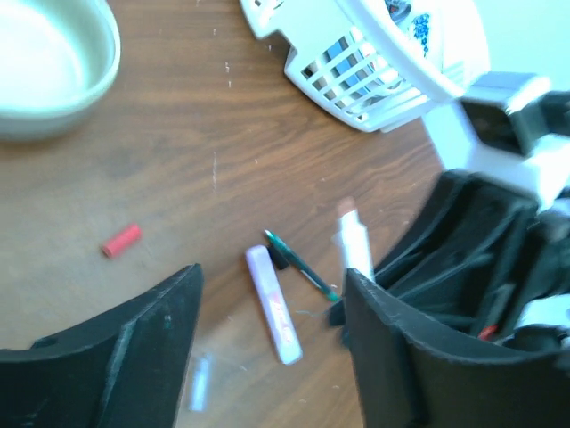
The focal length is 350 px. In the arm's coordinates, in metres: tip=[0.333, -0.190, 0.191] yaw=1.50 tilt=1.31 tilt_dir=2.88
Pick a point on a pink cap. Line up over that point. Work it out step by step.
Pink cap: at (123, 240)
Where the gripper would land: (149, 316)
Offset right in the image ≈ -0.032 m
Offset up in the image ≈ 0.055 m
Image right, in the arm's axes = (cos(yaw), sin(yaw)) = (cos(1.50), sin(1.50)) = (0.071, 0.997)
Image up, in the arm's axes = (-sin(yaw), cos(yaw)) = (-0.997, 0.071)
Move = offset right * image right + offset up * image up = -0.032 * (0.071, 0.997) + 0.055 * (-0.997, 0.071) = (-0.057, -0.028) m
Target = tip + move = (0.333, -0.190) + (-0.057, -0.028) = (0.276, -0.218) m
Distance to move = sqrt((-0.057)^2 + (-0.028)^2) = 0.064 m
Lined up to begin with (within 0.02 m)? 0.064 >= 0.02, so no
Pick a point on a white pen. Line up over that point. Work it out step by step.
White pen: at (353, 241)
Where the gripper would land: (149, 316)
Offset right in the image ≈ 0.046 m
Offset up in the image ≈ 0.023 m
Image right, in the arm's axes = (cos(yaw), sin(yaw)) = (cos(1.50), sin(1.50)) = (0.071, 0.997)
Image up, in the arm's axes = (-sin(yaw), cos(yaw)) = (-0.997, 0.071)
Move = offset right * image right + offset up * image up = 0.046 * (0.071, 0.997) + 0.023 * (-0.997, 0.071) = (-0.020, 0.047) m
Target = tip + move = (0.333, -0.190) + (-0.020, 0.047) = (0.313, -0.143) m
Distance to move = sqrt((-0.020)^2 + 0.047^2) = 0.051 m
Lined up to begin with (within 0.02 m)? 0.051 >= 0.02, so no
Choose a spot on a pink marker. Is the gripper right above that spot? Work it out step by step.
Pink marker: at (273, 305)
Where the gripper would land: (149, 316)
Offset right in the image ≈ 0.113 m
Offset up in the image ≈ 0.018 m
Image right, in the arm's axes = (cos(yaw), sin(yaw)) = (cos(1.50), sin(1.50)) = (0.071, 0.997)
Image up, in the arm's axes = (-sin(yaw), cos(yaw)) = (-0.997, 0.071)
Move = offset right * image right + offset up * image up = 0.113 * (0.071, 0.997) + 0.018 * (-0.997, 0.071) = (-0.010, 0.114) m
Target = tip + move = (0.333, -0.190) + (-0.010, 0.114) = (0.323, -0.076) m
Distance to move = sqrt((-0.010)^2 + 0.114^2) = 0.114 m
Lined up (within 0.02 m)? 0.114 >= 0.02, so no
